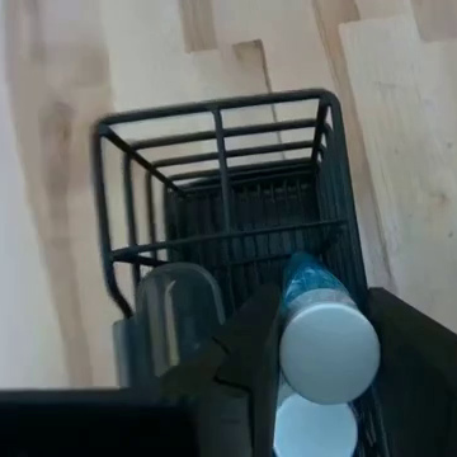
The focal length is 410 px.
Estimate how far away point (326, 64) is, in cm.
24.1
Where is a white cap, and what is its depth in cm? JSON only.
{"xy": [328, 347], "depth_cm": 8.2}
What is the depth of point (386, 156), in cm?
23.1
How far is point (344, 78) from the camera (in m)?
0.239
